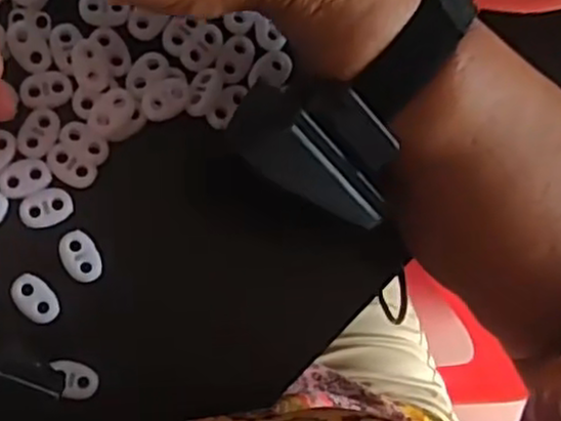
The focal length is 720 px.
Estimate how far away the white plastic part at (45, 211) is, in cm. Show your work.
Edges: (18, 209), (73, 209)
Real size ≈ 2.4 cm
Size in pixels = 73 − 18 = 55 px
Depth = focal length × real size / size in pixels = 720 × 2.4 / 55 = 31.4 cm
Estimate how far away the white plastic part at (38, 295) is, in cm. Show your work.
Edges: (16, 278), (53, 320)
Real size ≈ 2.4 cm
Size in pixels = √((53 − 16)² + (320 − 278)²) = 56 px
Depth = focal length × real size / size in pixels = 720 × 2.4 / 56 = 30.9 cm
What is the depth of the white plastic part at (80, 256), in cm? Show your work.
Edges: (80, 230), (80, 282)
Real size ≈ 2.3 cm
Size in pixels = 282 − 230 = 52 px
Depth = focal length × real size / size in pixels = 720 × 2.3 / 52 = 31.8 cm
